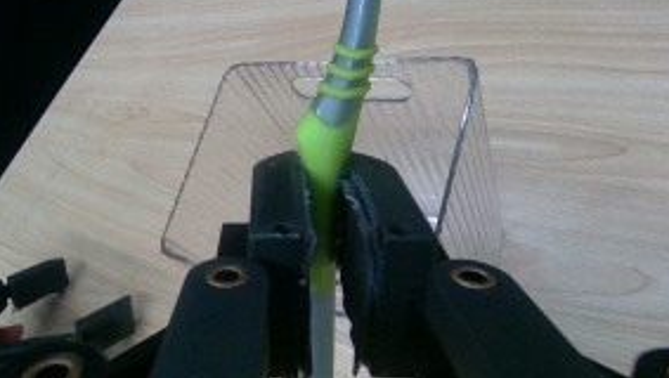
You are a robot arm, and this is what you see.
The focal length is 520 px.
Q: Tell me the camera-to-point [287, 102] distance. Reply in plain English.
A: Approximately 23.7 cm.
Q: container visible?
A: Yes
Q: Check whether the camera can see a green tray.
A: No
